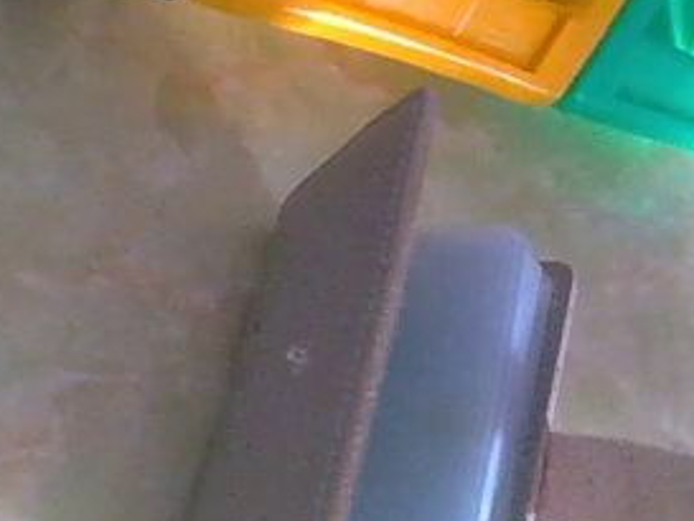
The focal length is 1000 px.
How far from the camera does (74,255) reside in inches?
8.80

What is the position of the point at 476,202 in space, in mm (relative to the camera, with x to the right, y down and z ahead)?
(40, -18, 308)

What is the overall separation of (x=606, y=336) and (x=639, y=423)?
3.2 cm

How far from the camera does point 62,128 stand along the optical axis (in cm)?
22.9

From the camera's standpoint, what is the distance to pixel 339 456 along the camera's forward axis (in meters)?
0.169

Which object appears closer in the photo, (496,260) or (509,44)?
(496,260)

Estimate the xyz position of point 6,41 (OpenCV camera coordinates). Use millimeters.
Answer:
(-76, -48, 224)

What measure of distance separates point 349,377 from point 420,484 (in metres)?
0.034

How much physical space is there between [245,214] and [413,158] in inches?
3.09

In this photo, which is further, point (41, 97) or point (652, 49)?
point (652, 49)

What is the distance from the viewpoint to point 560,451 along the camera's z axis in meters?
0.207

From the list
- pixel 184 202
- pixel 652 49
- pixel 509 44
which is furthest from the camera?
pixel 652 49

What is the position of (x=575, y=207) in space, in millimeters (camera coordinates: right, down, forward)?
(77, -18, 338)

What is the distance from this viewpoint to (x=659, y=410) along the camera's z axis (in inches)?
13.54

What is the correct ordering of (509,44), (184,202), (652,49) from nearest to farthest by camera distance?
(184,202)
(509,44)
(652,49)

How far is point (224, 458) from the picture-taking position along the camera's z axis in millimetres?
220

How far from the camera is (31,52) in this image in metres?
0.228

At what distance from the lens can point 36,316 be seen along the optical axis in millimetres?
215

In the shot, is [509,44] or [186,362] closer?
[186,362]

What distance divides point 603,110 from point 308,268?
13.2 centimetres

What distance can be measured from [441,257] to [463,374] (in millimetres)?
28

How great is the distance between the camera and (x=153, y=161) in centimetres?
24.1
